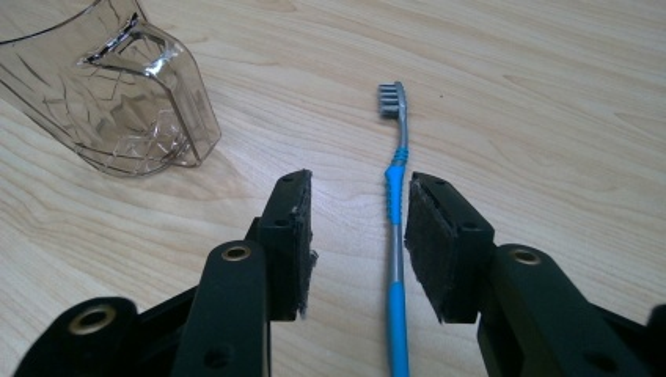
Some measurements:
* **pixel (465, 46) range from camera:** 262 mm
* **the toothbrush depth:** 185 mm
